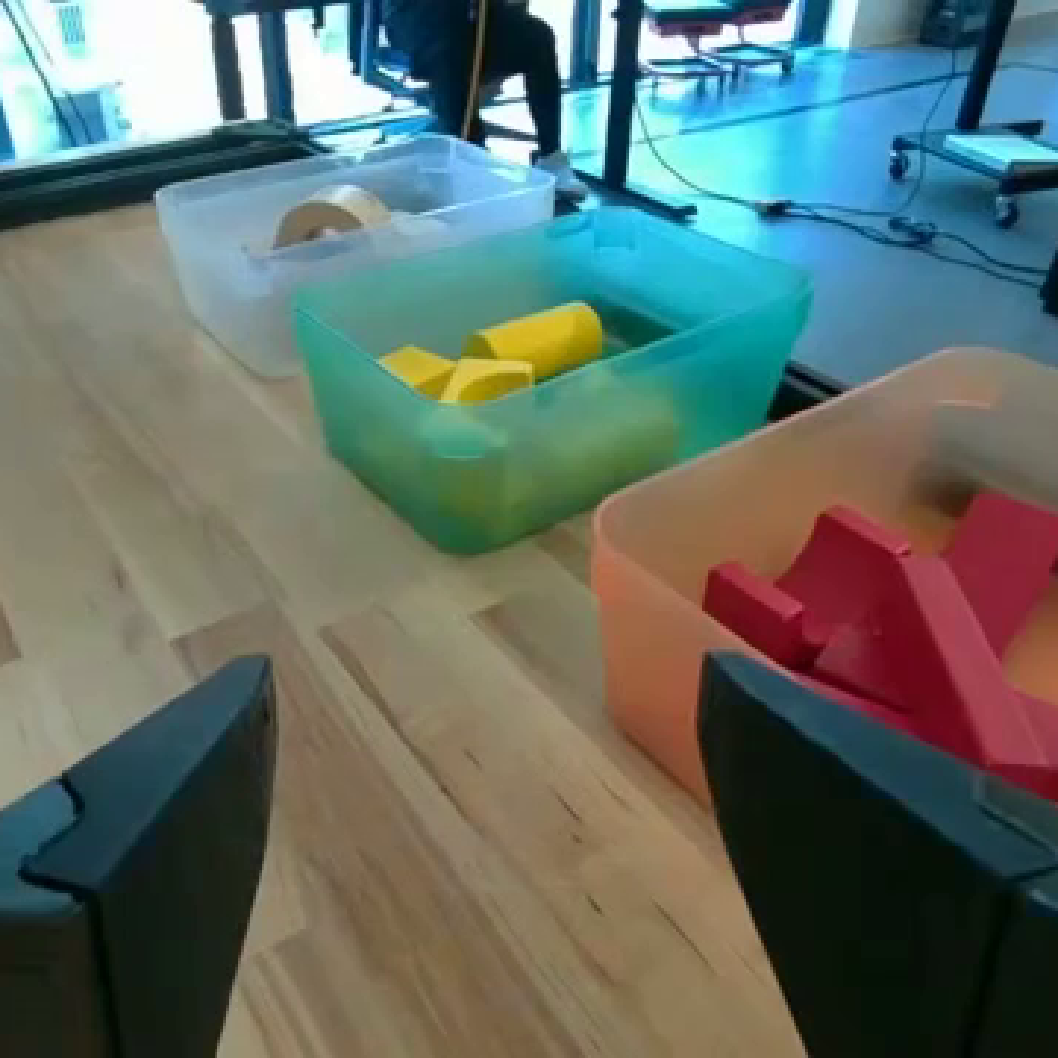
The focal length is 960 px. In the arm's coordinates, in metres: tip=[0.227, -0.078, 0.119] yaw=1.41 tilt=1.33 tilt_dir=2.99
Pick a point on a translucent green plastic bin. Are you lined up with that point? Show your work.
Translucent green plastic bin: at (504, 465)
Spot straight below the gripper: below the picture
Offset right in the picture ≈ 0.017 m
Offset up in the picture ≈ 0.202 m
Picture right, in the arm's axes = (cos(yaw), sin(yaw)) = (cos(1.41), sin(1.41)) = (0.160, 0.987)
Picture up, in the arm's axes = (-sin(yaw), cos(yaw)) = (-0.987, 0.160)
Move = offset right × picture right + offset up × picture up = 0.017 × (0.160, 0.987) + 0.202 × (-0.987, 0.160) = (-0.197, 0.049) m
Goal = tip + move = (0.227, -0.078) + (-0.197, 0.049) = (0.030, -0.029) m
Distance to move = √((-0.197)² + 0.049²) = 0.203 m
Lined up (within 0.02 m)? 0.203 ≥ 0.02, so no
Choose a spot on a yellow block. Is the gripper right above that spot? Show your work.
Yellow block: at (551, 339)
Spot straight below the gripper: below the picture
Offset right in the picture ≈ 0.048 m
Offset up in the picture ≈ 0.329 m
Picture right, in the arm's axes = (cos(yaw), sin(yaw)) = (cos(1.41), sin(1.41)) = (0.160, 0.987)
Picture up, in the arm's axes = (-sin(yaw), cos(yaw)) = (-0.987, 0.160)
Move = offset right × picture right + offset up × picture up = 0.048 × (0.160, 0.987) + 0.329 × (-0.987, 0.160) = (-0.317, 0.100) m
Goal = tip + move = (0.227, -0.078) + (-0.317, 0.100) = (-0.090, 0.022) m
Distance to move = √((-0.317)² + 0.100²) = 0.332 m
Lined up (within 0.02 m)? 0.332 ≥ 0.02, so no
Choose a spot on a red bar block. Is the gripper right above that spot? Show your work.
Red bar block: at (1009, 545)
Spot straight below the gripper: below the picture
Offset right in the picture ≈ 0.180 m
Offset up in the picture ≈ 0.175 m
Picture right, in the arm's axes = (cos(yaw), sin(yaw)) = (cos(1.41), sin(1.41)) = (0.160, 0.987)
Picture up, in the arm's axes = (-sin(yaw), cos(yaw)) = (-0.987, 0.160)
Move = offset right × picture right + offset up × picture up = 0.180 × (0.160, 0.987) + 0.175 × (-0.987, 0.160) = (-0.144, 0.206) m
Goal = tip + move = (0.227, -0.078) + (-0.144, 0.206) = (0.083, 0.128) m
Distance to move = √((-0.144)² + 0.206²) = 0.251 m
Lined up (within 0.02 m)? 0.251 ≥ 0.02, so no
